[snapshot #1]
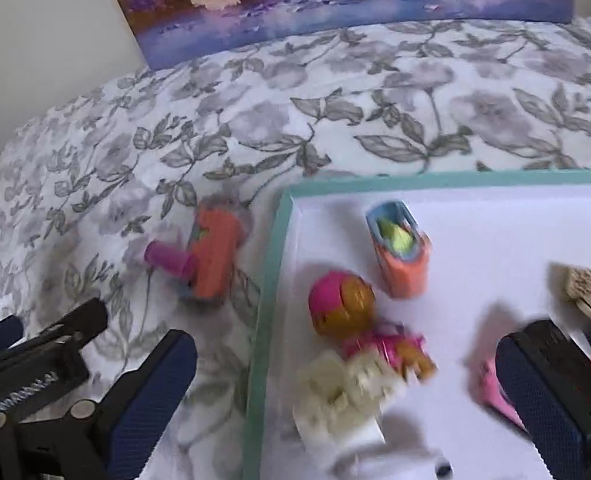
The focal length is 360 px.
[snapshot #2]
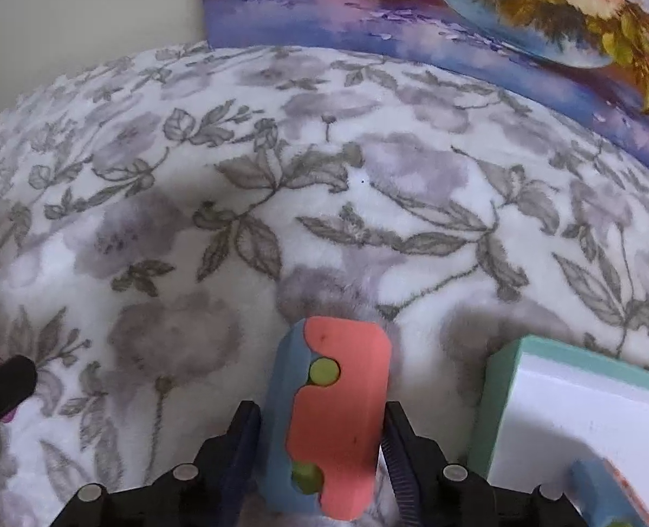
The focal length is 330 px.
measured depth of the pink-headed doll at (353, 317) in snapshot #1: 18.7 cm
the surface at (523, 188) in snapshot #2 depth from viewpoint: 17.2 cm
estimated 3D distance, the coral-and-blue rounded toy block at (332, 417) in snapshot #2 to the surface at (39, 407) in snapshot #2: 15.5 cm
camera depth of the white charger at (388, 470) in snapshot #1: 13.7 cm
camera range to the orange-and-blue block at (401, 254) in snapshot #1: 15.9 cm
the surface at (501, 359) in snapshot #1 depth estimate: 9.3 cm
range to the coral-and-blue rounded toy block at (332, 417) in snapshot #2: 9.8 cm
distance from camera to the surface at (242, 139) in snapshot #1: 32.5 cm
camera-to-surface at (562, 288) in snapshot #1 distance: 18.1 cm
